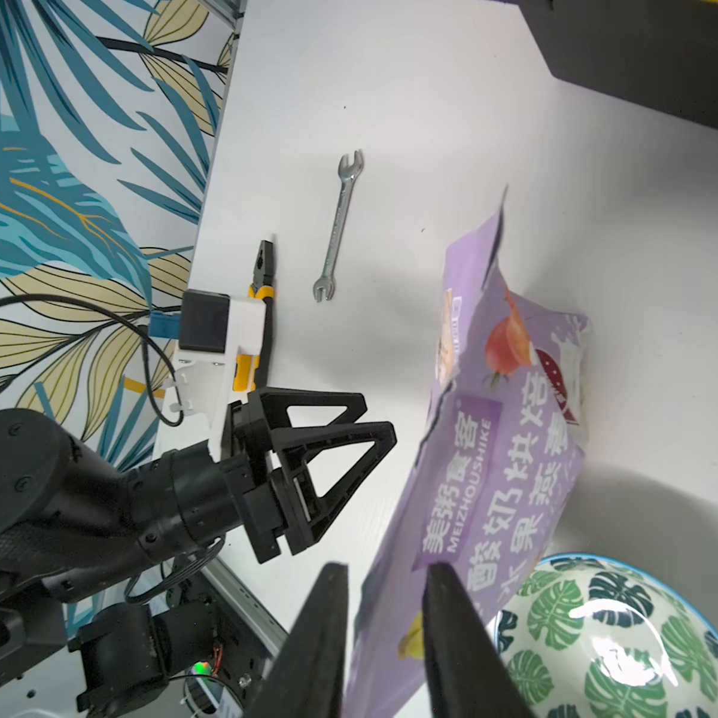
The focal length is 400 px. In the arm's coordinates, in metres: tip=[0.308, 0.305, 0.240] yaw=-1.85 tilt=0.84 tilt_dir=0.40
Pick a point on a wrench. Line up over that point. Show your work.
Wrench: pixel (349, 170)
Spot straight below the gripper: (387, 583)
Error right in the picture ≈ -0.199 m
Error up in the picture ≈ 0.278 m
Picture right, in the arm's axes = (cos(yaw), sin(yaw)) = (cos(-1.85), sin(-1.85)) = (-0.276, -0.961)
Picture up, in the arm's axes = (-sin(yaw), cos(yaw)) = (0.961, -0.276)
Move = error right × picture right + error up × picture up = -0.199 × (-0.276, -0.961) + 0.278 × (0.961, -0.276) = (0.322, 0.115) m
New position = tip + move = (0.308, 0.305) + (0.322, 0.115) = (0.630, 0.420) m
Length of the move = √(0.322² + 0.115²) = 0.342 m
Lined up to begin with (within 0.02 m)? 0.342 ≥ 0.02, so no
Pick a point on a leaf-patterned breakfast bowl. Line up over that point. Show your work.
Leaf-patterned breakfast bowl: pixel (608, 649)
Spot straight below the gripper: (387, 583)
Error right in the picture ≈ 0.013 m
Error up in the picture ≈ -0.100 m
Picture right, in the arm's axes = (cos(yaw), sin(yaw)) = (cos(-1.85), sin(-1.85)) = (-0.276, -0.961)
Picture up, in the arm's axes = (-sin(yaw), cos(yaw)) = (0.961, -0.276)
Move = error right × picture right + error up × picture up = 0.013 × (-0.276, -0.961) + (-0.100) × (0.961, -0.276) = (-0.100, 0.015) m
New position = tip + move = (0.308, 0.305) + (-0.100, 0.015) = (0.208, 0.320) m
Length of the move = √((-0.100)² + 0.015²) = 0.101 m
Lined up to begin with (within 0.02 m)? 0.101 ≥ 0.02, so no
